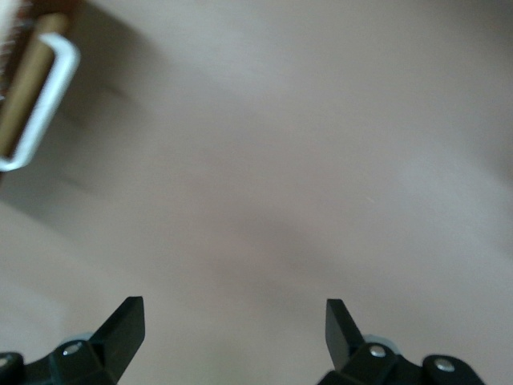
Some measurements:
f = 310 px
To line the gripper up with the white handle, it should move 21.9 cm left and 19.6 cm up.
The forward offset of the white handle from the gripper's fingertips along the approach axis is 23.5 cm.
